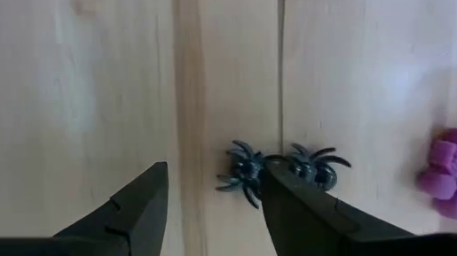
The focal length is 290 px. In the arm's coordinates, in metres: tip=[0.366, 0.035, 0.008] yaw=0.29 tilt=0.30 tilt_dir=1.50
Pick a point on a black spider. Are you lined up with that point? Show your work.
Black spider: pixel (241, 172)
Going straight down, the gripper lands at: (215, 172)
Offset right in the image ~ 0.010 m
Offset up in the image ~ 0.000 m
Image right, in the arm's axes = (cos(yaw), sin(yaw)) = (cos(0.29), sin(0.29)) = (0.958, 0.286)
Image up, in the arm's axes = (-sin(yaw), cos(yaw)) = (-0.286, 0.958)
Move = offset right * image right + offset up * image up = 0.010 * (0.958, 0.286) + 0.000 * (-0.286, 0.958) = (0.010, 0.003) m
Target = tip + move = (0.366, 0.035) + (0.010, 0.003) = (0.376, 0.038) m
Length of the move = sqrt(0.010**2 + 0.003**2) = 0.010 m
Lined up (within 0.02 m)? 0.010 < 0.02, so yes
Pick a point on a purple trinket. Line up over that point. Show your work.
Purple trinket: pixel (448, 175)
Going straight down, the gripper lands at: (215, 172)
Offset right in the image ~ 0.106 m
Offset up in the image ~ -0.004 m
Image right, in the arm's axes = (cos(yaw), sin(yaw)) = (cos(0.29), sin(0.29)) = (0.958, 0.286)
Image up, in the arm's axes = (-sin(yaw), cos(yaw)) = (-0.286, 0.958)
Move = offset right * image right + offset up * image up = 0.106 * (0.958, 0.286) + (-0.004) * (-0.286, 0.958) = (0.103, 0.026) m
Target = tip + move = (0.366, 0.035) + (0.103, 0.026) = (0.469, 0.061) m
Length of the move = sqrt(0.103**2 + 0.026**2) = 0.106 m
Lined up before moving (within 0.02 m)? 0.106 >= 0.02, so no
